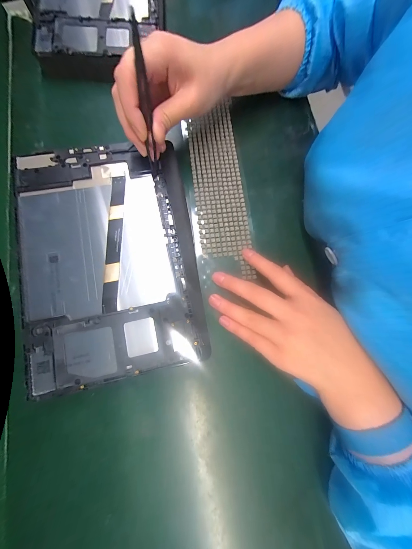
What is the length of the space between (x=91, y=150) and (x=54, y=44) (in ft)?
0.504

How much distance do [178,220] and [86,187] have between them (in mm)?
101

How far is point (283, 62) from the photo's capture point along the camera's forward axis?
237mm

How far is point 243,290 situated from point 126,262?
0.390 ft

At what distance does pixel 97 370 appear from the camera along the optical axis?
0.181 metres

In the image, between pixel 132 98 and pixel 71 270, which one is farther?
pixel 71 270

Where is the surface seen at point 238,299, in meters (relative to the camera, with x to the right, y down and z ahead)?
(0.033, 0.026, 0.214)

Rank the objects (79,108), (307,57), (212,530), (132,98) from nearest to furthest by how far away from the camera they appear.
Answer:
1. (132,98)
2. (212,530)
3. (307,57)
4. (79,108)

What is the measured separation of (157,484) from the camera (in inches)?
7.48

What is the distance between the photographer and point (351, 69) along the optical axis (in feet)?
0.789

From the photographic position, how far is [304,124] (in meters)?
0.284

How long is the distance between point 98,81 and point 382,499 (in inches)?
19.76

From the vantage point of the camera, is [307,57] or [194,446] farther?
[307,57]

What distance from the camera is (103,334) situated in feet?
0.615

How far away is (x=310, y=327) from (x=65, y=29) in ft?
1.463

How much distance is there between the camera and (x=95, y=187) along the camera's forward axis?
216 millimetres

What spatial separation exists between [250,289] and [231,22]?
0.515 m

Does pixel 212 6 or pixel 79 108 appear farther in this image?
pixel 212 6

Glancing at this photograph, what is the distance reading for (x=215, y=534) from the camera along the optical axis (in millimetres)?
188

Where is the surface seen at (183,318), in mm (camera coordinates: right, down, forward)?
(-21, 41, 194)

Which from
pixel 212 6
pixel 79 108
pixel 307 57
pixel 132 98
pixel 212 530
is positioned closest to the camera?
pixel 132 98

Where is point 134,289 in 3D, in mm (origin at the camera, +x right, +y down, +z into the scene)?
(-68, 14, 199)

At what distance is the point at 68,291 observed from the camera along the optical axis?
19.2cm
